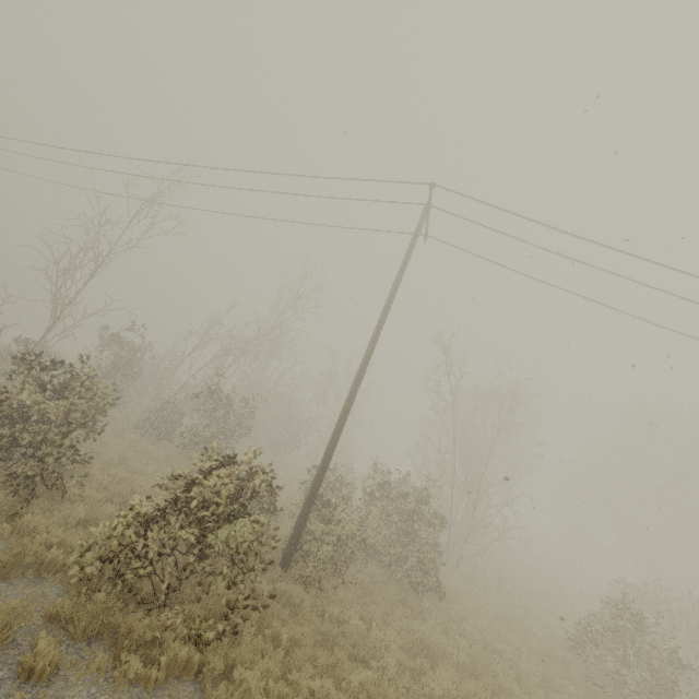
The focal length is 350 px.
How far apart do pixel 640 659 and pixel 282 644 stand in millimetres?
10607

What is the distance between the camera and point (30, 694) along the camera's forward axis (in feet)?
13.8

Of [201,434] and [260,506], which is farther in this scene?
[201,434]

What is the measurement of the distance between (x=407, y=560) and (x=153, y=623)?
26.2 ft

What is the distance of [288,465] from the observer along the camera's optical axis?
2481 centimetres

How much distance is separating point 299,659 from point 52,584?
4.52 meters

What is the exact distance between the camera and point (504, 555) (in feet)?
82.7

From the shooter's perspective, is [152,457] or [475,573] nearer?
[152,457]

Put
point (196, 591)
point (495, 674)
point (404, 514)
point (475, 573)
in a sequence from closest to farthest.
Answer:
point (196, 591), point (495, 674), point (404, 514), point (475, 573)

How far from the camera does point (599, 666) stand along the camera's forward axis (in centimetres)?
1091

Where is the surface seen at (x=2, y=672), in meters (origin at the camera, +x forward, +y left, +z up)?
(4.33, 4.29, -4.00)

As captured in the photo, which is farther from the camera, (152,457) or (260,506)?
(152,457)

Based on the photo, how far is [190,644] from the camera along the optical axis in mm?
5551

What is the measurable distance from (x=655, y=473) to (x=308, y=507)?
31.2 metres

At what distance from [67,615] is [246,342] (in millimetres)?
15053

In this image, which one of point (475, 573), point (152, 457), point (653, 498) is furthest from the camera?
point (653, 498)

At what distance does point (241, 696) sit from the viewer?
16.5 ft

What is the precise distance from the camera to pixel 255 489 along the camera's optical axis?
690cm

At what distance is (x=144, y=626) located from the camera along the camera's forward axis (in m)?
5.37

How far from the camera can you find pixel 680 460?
25.8 meters

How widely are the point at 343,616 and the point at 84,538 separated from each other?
6084 mm
